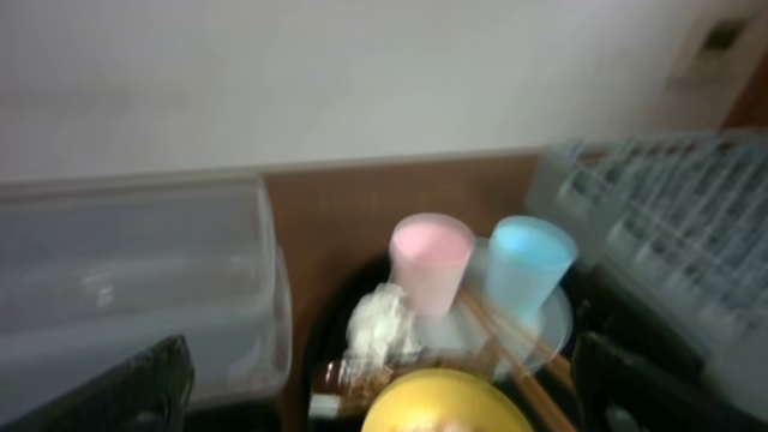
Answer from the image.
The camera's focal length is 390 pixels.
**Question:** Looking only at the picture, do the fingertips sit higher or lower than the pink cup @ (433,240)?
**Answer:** Lower.

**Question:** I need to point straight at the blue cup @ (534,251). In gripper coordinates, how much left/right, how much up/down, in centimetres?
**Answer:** Right 15.8 centimetres, then down 14.1 centimetres.

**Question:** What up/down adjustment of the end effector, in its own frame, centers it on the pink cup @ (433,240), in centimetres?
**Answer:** Down 12.9 centimetres.

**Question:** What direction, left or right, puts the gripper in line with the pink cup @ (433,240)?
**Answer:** Right.

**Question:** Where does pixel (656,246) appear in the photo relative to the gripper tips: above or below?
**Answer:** Above.

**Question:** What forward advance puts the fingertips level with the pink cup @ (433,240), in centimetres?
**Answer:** 28.3 centimetres.

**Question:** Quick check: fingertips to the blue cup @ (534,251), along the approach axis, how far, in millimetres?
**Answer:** 282 millimetres.

